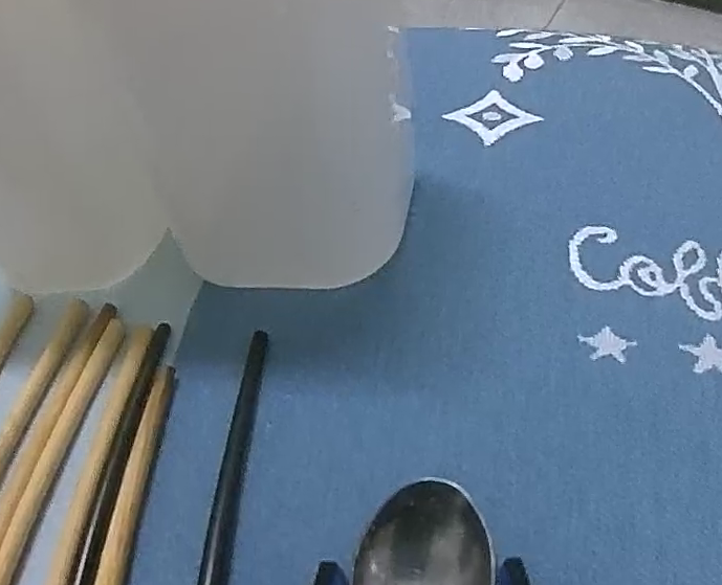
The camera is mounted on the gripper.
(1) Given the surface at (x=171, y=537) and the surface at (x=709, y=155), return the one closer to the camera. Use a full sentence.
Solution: In the comparison between the surface at (x=171, y=537) and the surface at (x=709, y=155), the closer to the camera is the surface at (x=171, y=537).
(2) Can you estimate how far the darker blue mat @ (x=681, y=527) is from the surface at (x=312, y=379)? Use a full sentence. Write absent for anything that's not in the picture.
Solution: In the real scene, the surface at (x=312, y=379) and the darker blue mat @ (x=681, y=527) are separated by 93mm, point to point.
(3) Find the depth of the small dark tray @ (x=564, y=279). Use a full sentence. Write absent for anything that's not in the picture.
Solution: absent
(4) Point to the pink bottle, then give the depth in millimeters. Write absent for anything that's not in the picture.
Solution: absent
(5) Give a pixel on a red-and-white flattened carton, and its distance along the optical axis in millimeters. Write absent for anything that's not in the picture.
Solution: absent
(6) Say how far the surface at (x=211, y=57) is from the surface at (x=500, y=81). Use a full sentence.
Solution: Going straight from the surface at (x=211, y=57) to the surface at (x=500, y=81) covers 143mm.
